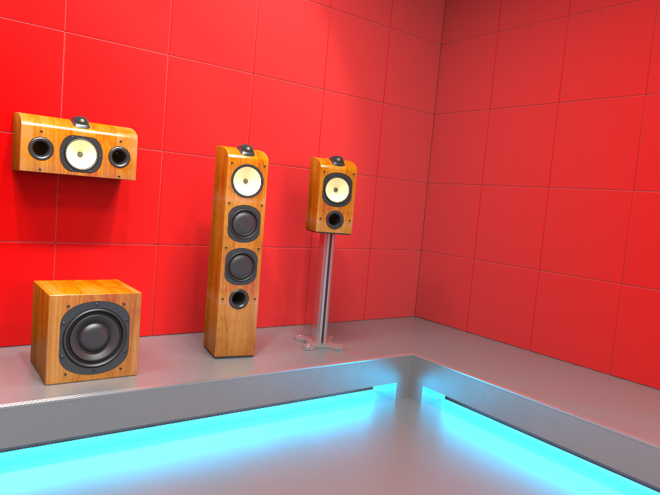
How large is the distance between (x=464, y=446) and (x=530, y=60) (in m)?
2.35

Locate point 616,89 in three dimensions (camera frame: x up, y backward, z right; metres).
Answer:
(0.86, -3.10, 1.55)

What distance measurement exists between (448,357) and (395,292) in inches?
40.2

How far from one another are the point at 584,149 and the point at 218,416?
245cm

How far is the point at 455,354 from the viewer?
3.27 m

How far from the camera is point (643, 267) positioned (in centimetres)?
297

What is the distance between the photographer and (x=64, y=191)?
277 centimetres

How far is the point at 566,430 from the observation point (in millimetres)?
2443

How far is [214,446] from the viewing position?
2.40 metres

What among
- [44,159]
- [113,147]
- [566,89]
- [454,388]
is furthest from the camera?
[566,89]

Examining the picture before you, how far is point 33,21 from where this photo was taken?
261 centimetres

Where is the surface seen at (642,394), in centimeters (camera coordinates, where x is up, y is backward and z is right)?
(-72, -279, 153)

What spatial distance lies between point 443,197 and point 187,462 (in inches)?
102

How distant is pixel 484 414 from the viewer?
3036 millimetres

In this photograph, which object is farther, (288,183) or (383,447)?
(288,183)

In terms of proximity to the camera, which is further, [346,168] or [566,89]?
[566,89]

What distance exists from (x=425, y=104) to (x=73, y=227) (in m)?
2.51

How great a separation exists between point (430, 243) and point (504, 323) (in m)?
0.83

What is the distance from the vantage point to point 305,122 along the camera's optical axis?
3.53 meters

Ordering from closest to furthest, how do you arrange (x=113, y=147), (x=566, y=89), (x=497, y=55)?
1. (x=113, y=147)
2. (x=566, y=89)
3. (x=497, y=55)

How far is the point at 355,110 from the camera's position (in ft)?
12.3

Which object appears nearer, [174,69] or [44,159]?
[44,159]

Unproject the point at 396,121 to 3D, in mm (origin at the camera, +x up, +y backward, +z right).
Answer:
(874, -3965, 458)
